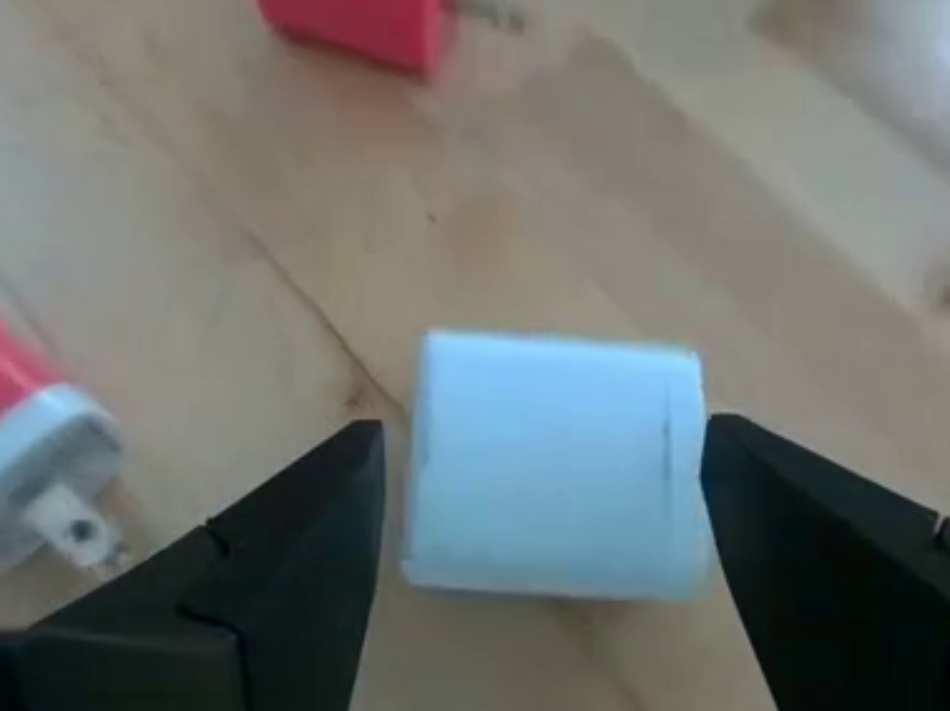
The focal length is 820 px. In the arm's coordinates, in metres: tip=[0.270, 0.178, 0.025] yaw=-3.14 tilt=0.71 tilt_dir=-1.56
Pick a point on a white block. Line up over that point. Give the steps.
White block: at (554, 496)
Spot straight below the gripper: (559, 482)
Error right in the picture ≈ -0.001 m
Error up in the picture ≈ -0.002 m
Picture right, in the arm's axes = (cos(yaw), sin(yaw)) = (cos(-3.14), sin(-3.14)) = (-1.000, -0.002)
Picture up, in the arm's axes = (-sin(yaw), cos(yaw)) = (0.002, -1.000)
Move = error right · picture right + error up · picture up = -0.001 · (-1.000, -0.002) + (-0.002) · (0.002, -1.000) = (0.001, 0.002) m
Target = tip + move = (0.270, 0.178) + (0.001, 0.002) = (0.271, 0.180) m
Length of the move = √(0.001² + 0.002²) = 0.002 m
Lined up to begin with (within 0.02 m)? 0.002 < 0.02, so yes
